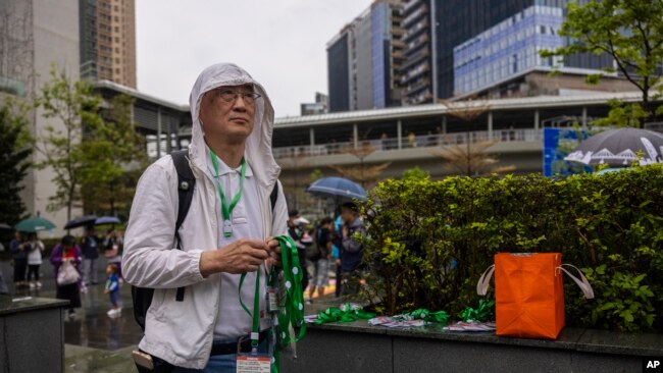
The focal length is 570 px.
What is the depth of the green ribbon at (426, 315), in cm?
445.3
